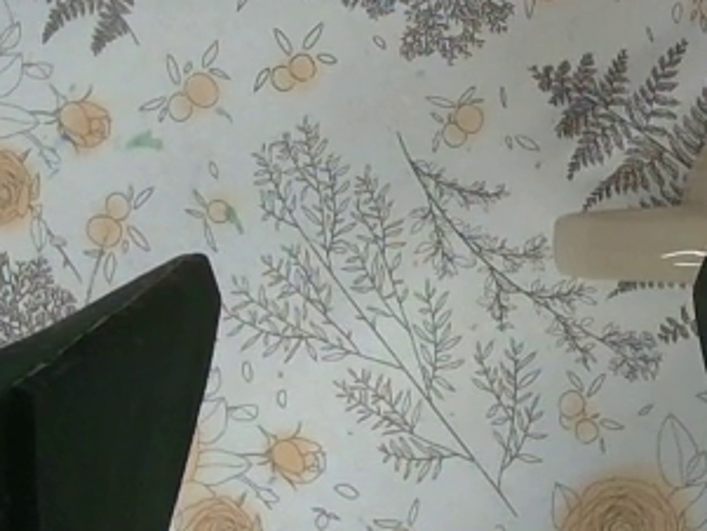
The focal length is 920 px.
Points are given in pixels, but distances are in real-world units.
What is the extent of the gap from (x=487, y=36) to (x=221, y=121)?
0.098 metres

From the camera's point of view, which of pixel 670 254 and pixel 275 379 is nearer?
pixel 670 254

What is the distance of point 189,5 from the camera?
0.326 meters

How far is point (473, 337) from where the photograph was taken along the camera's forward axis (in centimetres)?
32.3

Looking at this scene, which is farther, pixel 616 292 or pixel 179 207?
pixel 179 207

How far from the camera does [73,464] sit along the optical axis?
0.341 ft

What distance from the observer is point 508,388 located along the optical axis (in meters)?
0.323

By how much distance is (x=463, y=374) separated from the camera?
32.5 centimetres

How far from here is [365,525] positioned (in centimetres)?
33.6

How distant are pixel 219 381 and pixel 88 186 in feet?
0.274

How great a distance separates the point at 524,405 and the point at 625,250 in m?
0.099

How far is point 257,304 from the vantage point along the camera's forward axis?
33.3 centimetres

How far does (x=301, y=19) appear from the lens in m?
0.320

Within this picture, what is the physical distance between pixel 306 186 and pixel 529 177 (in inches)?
3.07

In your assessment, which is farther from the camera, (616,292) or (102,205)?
(102,205)

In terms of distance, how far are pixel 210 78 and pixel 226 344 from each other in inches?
3.69

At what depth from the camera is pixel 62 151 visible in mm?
339

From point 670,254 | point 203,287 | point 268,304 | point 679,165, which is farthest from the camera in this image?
point 268,304

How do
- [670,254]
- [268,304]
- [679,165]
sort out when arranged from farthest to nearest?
1. [268,304]
2. [679,165]
3. [670,254]

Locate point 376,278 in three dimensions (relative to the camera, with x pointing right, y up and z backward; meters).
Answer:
(0.009, -0.004, -0.326)

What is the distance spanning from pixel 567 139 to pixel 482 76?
37mm

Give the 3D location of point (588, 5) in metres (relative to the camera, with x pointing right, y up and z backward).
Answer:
(0.081, 0.089, -0.304)

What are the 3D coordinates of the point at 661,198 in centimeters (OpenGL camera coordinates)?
(10.6, 2.3, -30.7)
